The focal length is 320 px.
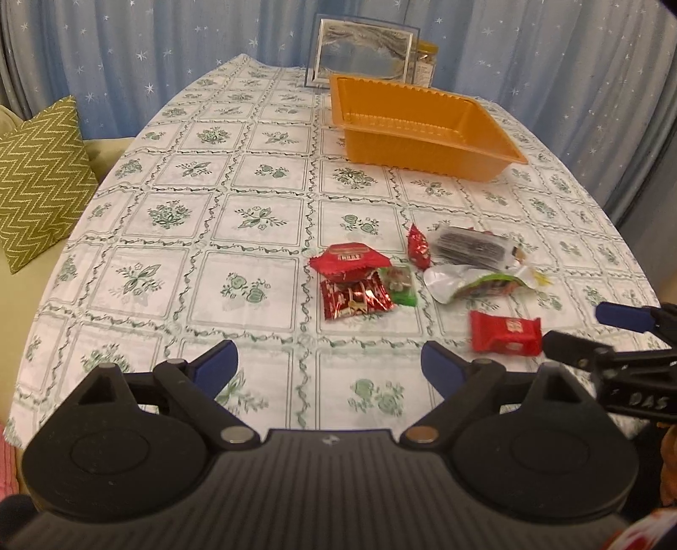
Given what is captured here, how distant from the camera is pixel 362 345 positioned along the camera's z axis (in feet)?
0.756

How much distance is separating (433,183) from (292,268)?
0.235m

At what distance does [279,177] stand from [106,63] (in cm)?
91.1

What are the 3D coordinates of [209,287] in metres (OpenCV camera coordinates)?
(-0.099, 0.016, 0.247)

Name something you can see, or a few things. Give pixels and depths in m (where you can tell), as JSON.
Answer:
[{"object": "small green sachet", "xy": [400, 284], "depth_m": 0.254}, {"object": "jar", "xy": [424, 65], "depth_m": 0.576}, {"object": "puffed red packet", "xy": [350, 261], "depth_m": 0.225}, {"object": "small red wrapper", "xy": [418, 251], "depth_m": 0.277}, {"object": "green zigzag cushion", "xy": [36, 178]}, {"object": "shiny red foil packet", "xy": [355, 299], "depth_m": 0.242}]

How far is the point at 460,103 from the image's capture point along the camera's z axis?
18.65 inches

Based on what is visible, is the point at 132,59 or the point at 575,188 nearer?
the point at 575,188

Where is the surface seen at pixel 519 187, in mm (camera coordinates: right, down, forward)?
(301, -127, 426)

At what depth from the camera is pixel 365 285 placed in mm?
247

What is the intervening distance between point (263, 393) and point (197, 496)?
0.541 feet

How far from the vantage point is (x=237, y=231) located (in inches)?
11.50

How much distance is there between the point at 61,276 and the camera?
227 mm

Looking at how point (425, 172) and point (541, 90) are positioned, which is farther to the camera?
point (541, 90)

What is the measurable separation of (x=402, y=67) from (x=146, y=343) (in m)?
0.639

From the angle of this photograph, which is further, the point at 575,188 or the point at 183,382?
the point at 575,188

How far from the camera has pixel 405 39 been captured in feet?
1.662

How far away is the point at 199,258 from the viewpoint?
0.264m

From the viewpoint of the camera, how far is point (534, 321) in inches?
9.00
